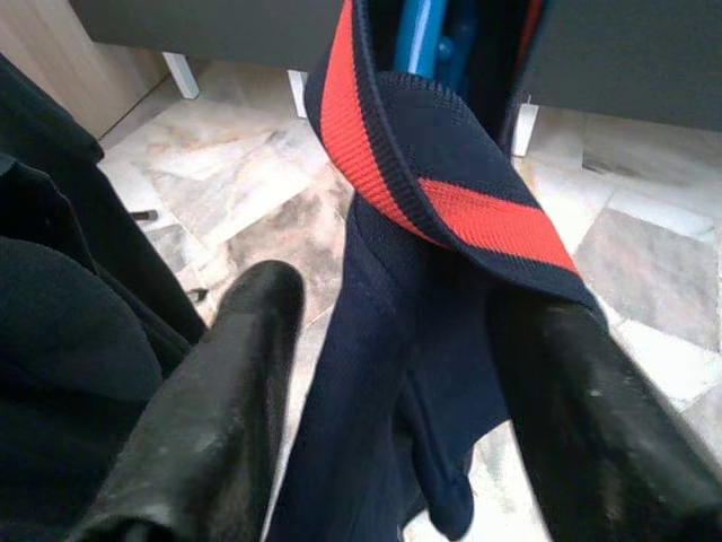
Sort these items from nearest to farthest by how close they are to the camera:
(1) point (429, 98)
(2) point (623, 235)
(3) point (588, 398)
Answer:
(3) point (588, 398) → (1) point (429, 98) → (2) point (623, 235)

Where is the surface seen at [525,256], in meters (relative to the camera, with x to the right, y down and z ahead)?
(0.026, -0.003, 0.073)

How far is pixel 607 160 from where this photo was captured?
1.035 metres

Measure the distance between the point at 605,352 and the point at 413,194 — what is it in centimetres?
3.5

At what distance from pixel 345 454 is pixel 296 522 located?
1.5 centimetres

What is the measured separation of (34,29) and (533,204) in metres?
1.349

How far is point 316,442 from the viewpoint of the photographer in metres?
0.088

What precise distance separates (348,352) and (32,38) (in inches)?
52.80

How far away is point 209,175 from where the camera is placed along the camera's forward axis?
1.133 meters

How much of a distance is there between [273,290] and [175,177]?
1171 millimetres

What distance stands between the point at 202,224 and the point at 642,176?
1.000 meters

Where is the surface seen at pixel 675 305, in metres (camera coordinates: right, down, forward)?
(0.580, 0.060, 0.833)

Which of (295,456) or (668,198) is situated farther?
(668,198)

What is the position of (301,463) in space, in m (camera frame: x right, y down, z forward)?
(-0.012, 0.037, 0.087)

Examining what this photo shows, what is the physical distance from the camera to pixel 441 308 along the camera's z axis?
0.299ft

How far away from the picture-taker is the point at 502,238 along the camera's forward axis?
0.243 feet

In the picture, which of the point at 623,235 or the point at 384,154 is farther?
the point at 623,235

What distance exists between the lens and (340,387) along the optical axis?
87 mm

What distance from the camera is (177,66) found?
123.6 centimetres

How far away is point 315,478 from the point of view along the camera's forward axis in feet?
0.285

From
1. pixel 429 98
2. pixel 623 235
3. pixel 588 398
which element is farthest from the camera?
pixel 623 235

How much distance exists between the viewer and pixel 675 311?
0.827 meters

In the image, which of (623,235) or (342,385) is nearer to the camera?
(342,385)
